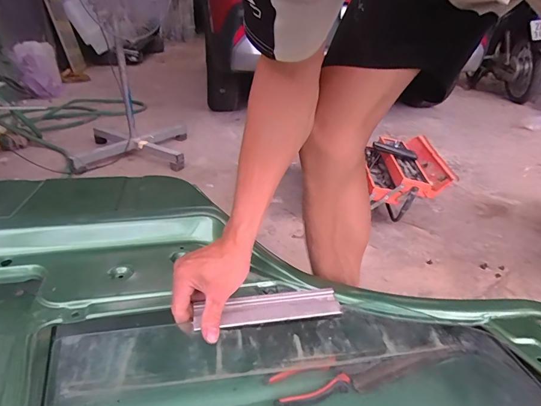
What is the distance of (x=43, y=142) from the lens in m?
2.437

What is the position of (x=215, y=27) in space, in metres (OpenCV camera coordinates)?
(-0.338, -1.074, 2.285)

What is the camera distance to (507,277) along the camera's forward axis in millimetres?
1087

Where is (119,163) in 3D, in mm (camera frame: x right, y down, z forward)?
(-789, -206, 1939)

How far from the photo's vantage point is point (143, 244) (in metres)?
0.633

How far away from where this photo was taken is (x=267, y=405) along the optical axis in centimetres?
49.3

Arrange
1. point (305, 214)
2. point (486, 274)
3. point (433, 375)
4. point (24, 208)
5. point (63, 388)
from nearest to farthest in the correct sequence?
point (63, 388)
point (433, 375)
point (305, 214)
point (24, 208)
point (486, 274)

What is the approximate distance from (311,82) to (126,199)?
42.9 cm

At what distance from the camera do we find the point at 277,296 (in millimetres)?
538

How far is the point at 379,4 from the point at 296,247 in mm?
801

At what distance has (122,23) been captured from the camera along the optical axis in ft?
5.942

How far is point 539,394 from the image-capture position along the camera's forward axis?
443 mm

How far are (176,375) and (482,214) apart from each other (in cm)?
139.3

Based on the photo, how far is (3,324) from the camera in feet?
1.993

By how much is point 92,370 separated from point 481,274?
1052 millimetres

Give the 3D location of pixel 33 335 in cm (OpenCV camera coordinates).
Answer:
(-30.6, 17.1, 47.9)

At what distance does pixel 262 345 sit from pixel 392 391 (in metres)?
0.182

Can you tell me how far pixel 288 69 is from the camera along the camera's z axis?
49.3cm

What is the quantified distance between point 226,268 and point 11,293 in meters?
0.415

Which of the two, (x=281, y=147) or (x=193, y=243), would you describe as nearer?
(x=281, y=147)

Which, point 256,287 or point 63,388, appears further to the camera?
point 256,287

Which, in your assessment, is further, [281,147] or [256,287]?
[256,287]

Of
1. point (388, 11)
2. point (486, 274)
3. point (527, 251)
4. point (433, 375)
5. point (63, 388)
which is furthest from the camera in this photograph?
point (527, 251)
